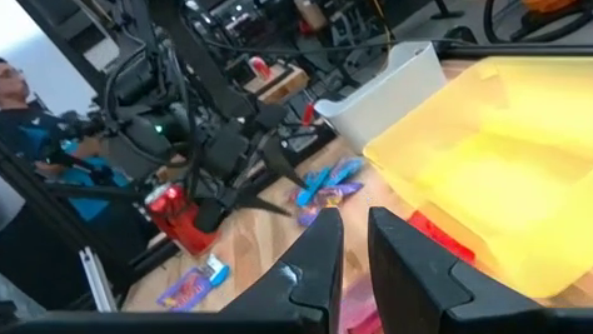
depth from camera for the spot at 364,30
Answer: Approximately 447.0 cm.
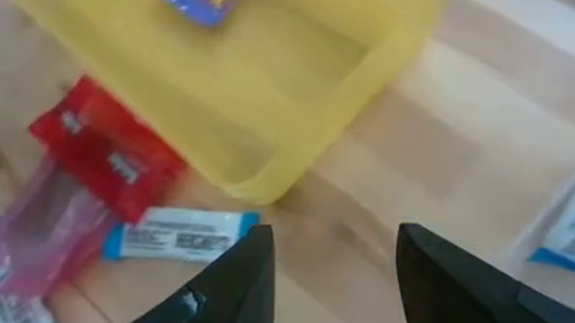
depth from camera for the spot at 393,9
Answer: Approximately 32.4 cm.
